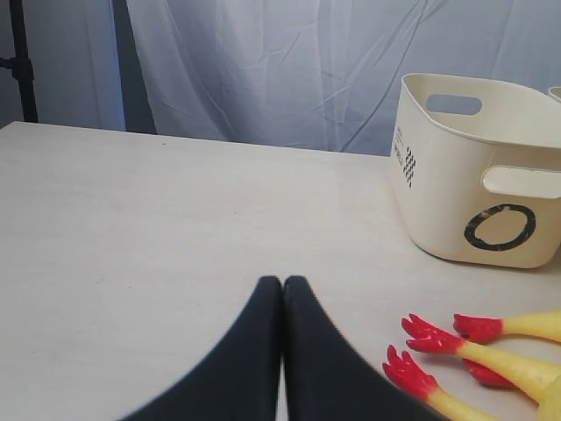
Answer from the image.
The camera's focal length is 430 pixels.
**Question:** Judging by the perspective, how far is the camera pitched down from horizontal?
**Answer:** ~32 deg

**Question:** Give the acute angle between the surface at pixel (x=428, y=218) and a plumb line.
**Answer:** ~5 deg

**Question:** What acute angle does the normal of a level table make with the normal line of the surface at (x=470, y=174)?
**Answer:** ~85 deg

